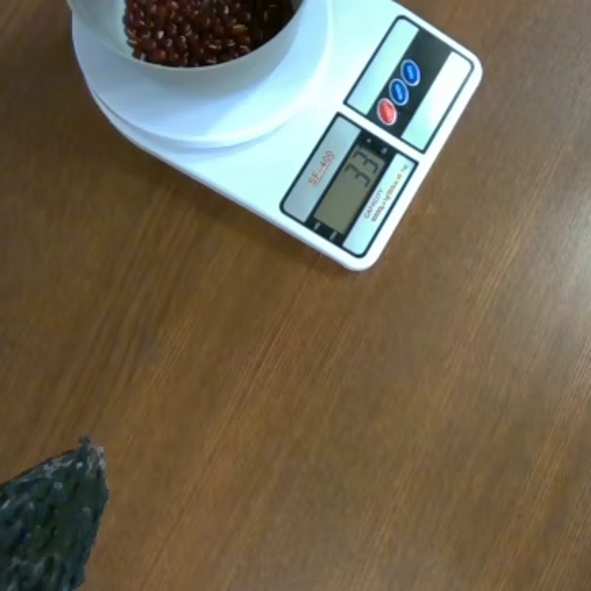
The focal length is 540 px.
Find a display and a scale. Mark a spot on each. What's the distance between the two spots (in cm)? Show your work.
Display: at (358, 173), depth ≈ 30.7 cm
Scale: at (312, 138), depth ≈ 30.4 cm
Difference in the image plane ≈ 3.2 cm
Depth difference = 30.7 - 30.4 = 0.3 cm
Total distance = √(difference in the image plane² + depth difference²) = √(3.2² + 0.3²) = 3.2 cm
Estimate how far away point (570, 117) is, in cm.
33.9
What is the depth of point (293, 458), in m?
0.300
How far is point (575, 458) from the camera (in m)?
0.308
